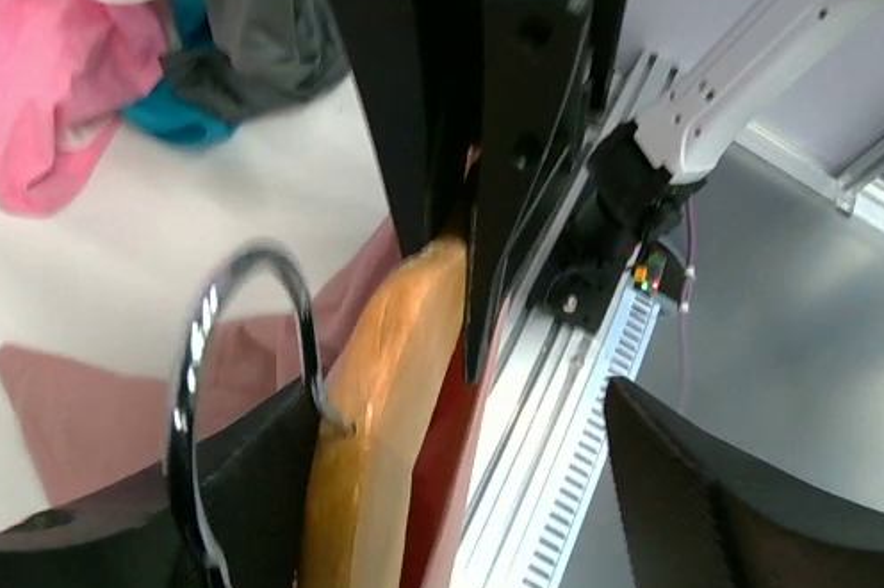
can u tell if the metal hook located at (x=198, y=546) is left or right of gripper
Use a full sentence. To bring the tool in line with the metal hook located at (x=198, y=546), nudge it left.
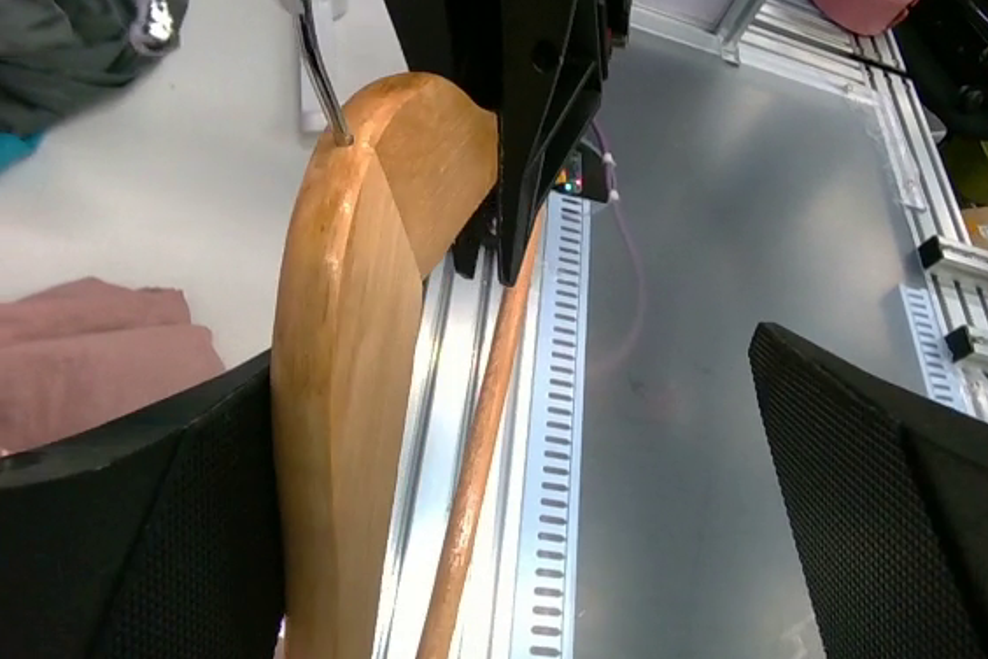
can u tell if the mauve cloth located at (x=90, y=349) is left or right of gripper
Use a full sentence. To bring the tool in line with the mauve cloth located at (x=90, y=349), nudge it left.
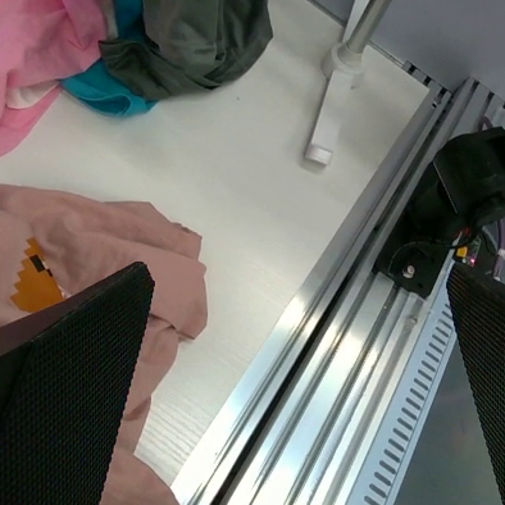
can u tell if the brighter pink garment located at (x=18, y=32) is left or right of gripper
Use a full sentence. To bring the tool in line with the brighter pink garment located at (x=18, y=32), nudge it left.
